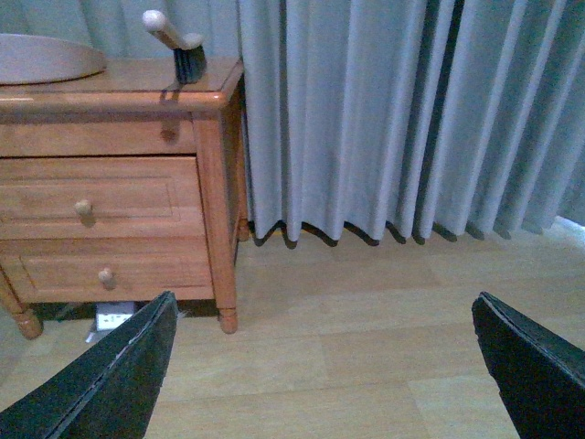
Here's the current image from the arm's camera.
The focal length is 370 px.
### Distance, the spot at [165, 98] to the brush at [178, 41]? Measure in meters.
0.10 meters

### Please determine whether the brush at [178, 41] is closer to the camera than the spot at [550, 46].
Yes

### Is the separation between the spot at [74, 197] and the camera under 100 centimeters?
Yes

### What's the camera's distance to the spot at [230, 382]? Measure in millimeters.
698 millimeters

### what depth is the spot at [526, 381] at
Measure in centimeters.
8 centimeters

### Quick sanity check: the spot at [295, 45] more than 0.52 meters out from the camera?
Yes

